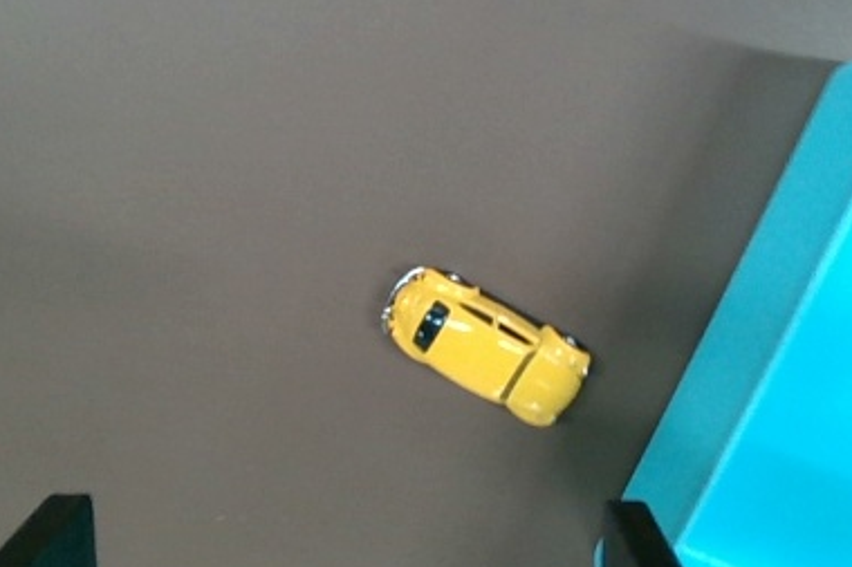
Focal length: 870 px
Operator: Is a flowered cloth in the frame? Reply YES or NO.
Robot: NO
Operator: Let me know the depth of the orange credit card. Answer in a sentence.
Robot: I don't see the orange credit card anywhere in the frame.
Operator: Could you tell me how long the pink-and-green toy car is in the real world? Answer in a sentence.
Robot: No pink-and-green toy car in view, so I can't say.
